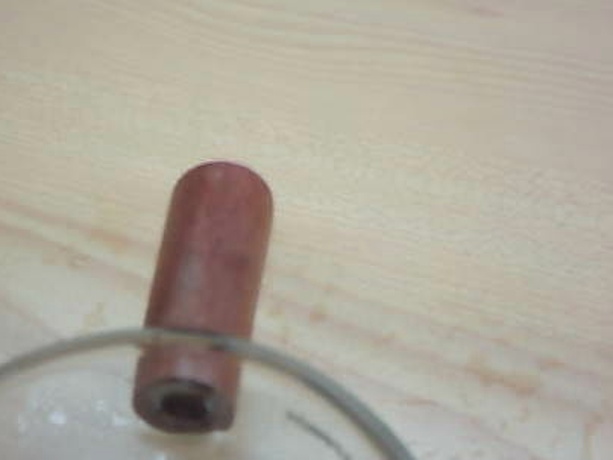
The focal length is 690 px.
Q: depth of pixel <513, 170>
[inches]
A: Approx. 7.8 inches
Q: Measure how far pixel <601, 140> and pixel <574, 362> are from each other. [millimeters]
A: Approx. 86 millimeters
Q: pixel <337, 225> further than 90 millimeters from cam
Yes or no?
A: Yes
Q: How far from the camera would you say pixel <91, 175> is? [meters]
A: Approx. 0.178 meters
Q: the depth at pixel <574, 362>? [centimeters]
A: Approx. 15.3 centimeters
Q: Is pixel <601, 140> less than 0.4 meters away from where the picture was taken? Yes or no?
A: Yes
